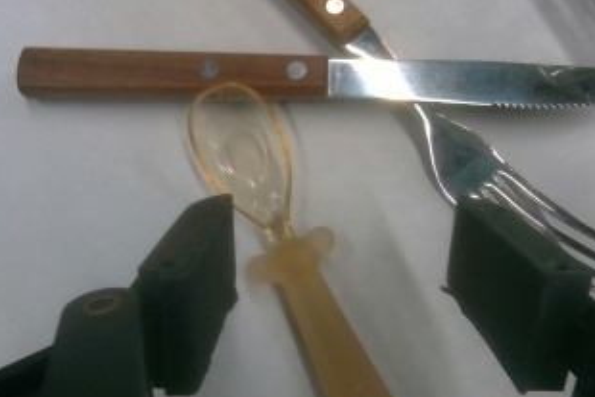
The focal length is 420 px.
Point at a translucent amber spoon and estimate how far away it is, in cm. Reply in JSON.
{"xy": [238, 140], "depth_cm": 13.8}
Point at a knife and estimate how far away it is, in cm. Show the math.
Pixel: (64, 73)
Edges: (338, 60), (338, 99)
Size in the image = 99 - 60 = 39 px
True size ~ 1.2 cm
Distance = focal length * true size / size in the image = 420 * 1.2 / 39 = 12.9 cm
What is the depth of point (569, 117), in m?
0.144
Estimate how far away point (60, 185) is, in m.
0.133
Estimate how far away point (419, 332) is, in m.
0.127
